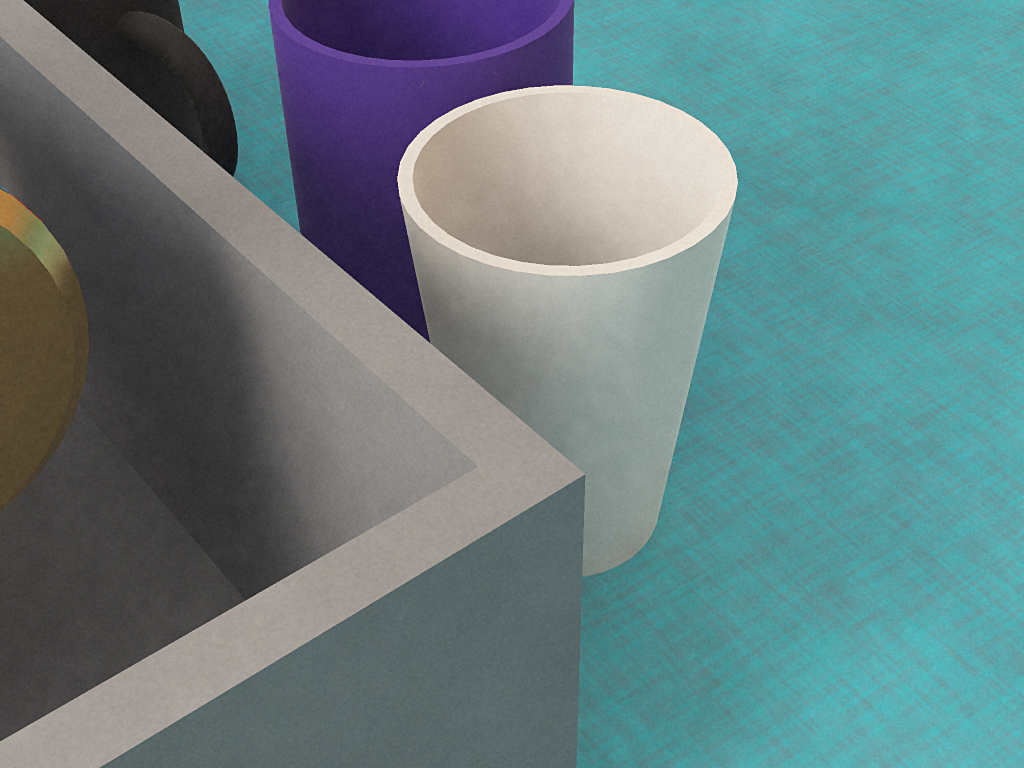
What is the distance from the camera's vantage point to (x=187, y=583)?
12.89 inches

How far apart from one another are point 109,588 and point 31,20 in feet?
0.421

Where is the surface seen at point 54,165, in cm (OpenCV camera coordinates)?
(-9.5, -4.6, 29.2)

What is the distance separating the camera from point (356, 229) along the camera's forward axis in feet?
1.109

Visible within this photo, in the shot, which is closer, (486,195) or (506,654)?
(506,654)

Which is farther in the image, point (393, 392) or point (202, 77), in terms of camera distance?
point (202, 77)

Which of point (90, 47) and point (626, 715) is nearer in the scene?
point (626, 715)

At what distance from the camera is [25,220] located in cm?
20.1

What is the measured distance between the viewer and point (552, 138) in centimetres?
31.2

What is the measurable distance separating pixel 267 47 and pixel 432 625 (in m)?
0.382

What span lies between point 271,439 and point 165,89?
19.6 centimetres

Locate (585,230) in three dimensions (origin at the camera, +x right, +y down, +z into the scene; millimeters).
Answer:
(17, -36, 326)

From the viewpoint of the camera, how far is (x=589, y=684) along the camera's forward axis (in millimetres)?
308

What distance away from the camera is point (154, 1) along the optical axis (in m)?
0.400

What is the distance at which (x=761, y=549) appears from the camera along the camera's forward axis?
33.7 cm

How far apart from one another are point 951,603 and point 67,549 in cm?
20.9

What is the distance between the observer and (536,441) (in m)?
0.194
